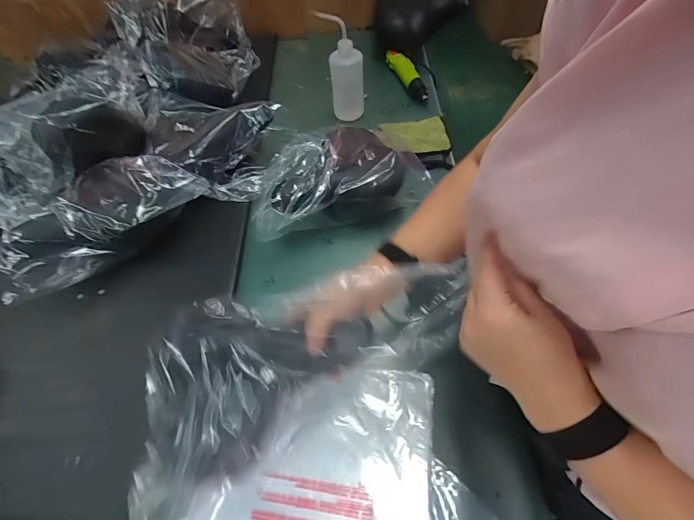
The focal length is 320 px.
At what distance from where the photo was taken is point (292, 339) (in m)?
0.324

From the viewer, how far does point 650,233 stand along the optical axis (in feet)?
0.519

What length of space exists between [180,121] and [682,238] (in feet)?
2.398

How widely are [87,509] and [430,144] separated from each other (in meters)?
0.839

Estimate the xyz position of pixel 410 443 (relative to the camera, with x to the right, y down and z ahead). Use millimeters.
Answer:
(89, 257, 446)

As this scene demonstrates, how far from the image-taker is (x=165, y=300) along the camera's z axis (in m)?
0.616

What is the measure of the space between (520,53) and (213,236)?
2127mm

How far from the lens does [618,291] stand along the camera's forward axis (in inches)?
6.43

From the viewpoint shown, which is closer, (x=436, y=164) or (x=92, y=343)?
(x=92, y=343)

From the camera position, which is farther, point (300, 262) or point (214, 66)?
point (214, 66)

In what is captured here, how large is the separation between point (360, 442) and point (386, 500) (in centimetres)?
7.3

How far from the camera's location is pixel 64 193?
21.91 inches

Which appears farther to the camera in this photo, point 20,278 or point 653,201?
point 20,278

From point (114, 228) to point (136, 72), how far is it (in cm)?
38.6

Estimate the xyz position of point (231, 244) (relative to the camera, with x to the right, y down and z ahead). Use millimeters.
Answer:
(-246, -33, 676)

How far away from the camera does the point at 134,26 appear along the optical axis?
0.737m

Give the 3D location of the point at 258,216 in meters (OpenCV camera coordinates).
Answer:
(-0.180, -0.089, 0.652)

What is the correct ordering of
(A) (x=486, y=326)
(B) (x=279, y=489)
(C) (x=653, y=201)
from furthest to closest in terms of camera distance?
(B) (x=279, y=489), (A) (x=486, y=326), (C) (x=653, y=201)

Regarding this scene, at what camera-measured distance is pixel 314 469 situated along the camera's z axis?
0.433 m

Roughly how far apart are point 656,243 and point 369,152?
1.544 feet

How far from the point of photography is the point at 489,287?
24.7 centimetres

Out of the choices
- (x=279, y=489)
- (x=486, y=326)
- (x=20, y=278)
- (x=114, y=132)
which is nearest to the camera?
(x=486, y=326)

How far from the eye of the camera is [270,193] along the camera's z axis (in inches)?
26.01
